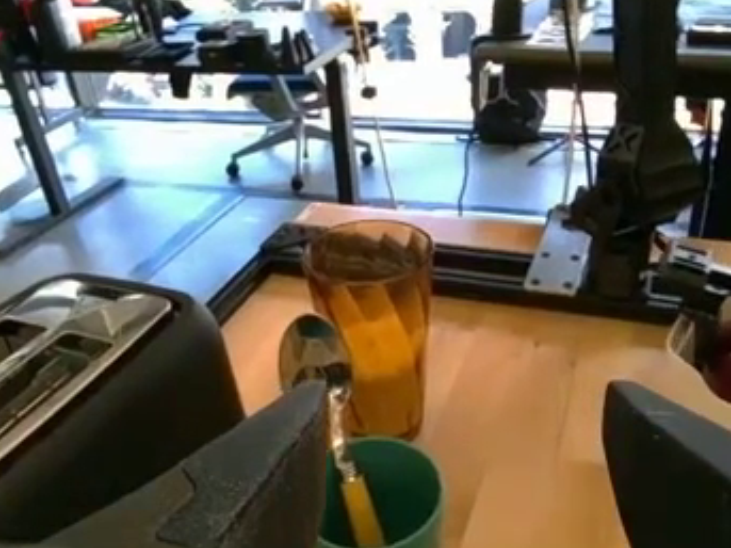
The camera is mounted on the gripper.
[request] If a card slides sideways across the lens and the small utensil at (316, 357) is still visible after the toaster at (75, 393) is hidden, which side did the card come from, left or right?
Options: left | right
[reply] left
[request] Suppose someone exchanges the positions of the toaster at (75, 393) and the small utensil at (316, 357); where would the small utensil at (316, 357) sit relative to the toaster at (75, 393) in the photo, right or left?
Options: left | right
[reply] left
